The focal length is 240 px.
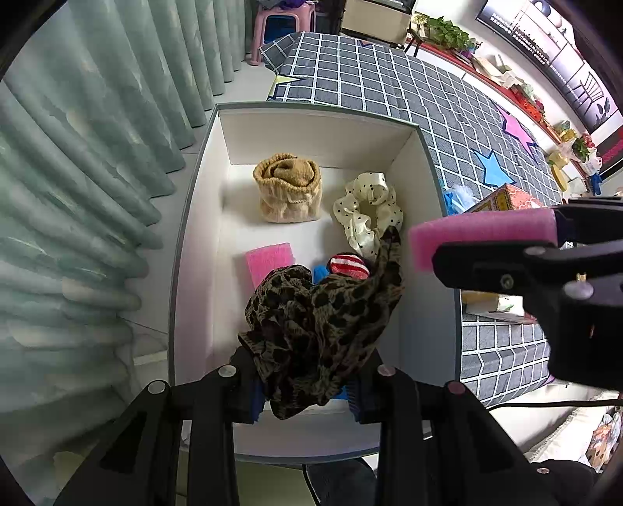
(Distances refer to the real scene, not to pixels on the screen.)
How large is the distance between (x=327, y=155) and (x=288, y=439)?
279mm

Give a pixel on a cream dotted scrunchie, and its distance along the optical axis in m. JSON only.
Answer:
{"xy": [370, 214], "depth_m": 0.237}

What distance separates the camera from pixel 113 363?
0.58 metres

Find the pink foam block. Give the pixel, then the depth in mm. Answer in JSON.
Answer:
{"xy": [483, 237], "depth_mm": 68}

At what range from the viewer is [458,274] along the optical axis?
7.8 centimetres

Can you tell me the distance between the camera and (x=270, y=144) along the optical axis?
0.23 metres

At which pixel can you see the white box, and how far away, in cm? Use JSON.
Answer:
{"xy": [179, 272], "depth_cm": 13.9}

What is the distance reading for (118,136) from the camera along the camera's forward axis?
0.44m

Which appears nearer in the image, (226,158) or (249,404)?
(249,404)

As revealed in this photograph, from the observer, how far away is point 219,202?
0.23 metres

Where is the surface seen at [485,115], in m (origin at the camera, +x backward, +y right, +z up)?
(-0.378, 0.446, 0.373)

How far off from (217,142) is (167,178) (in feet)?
2.49

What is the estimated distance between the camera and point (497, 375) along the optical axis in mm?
227

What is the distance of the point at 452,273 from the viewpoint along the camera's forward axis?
0.264 ft

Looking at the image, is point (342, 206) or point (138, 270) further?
point (138, 270)

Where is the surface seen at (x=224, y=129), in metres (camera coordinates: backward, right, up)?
(-0.203, -0.082, 0.137)

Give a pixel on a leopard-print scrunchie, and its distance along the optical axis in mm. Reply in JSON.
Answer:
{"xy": [319, 323], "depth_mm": 75}

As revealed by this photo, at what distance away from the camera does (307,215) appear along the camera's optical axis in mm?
232

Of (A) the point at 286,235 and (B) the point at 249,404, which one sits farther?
(A) the point at 286,235

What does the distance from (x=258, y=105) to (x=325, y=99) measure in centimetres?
19.0

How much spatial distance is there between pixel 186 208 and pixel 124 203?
0.65 metres

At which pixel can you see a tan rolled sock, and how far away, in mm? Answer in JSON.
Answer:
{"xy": [288, 187], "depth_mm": 189}
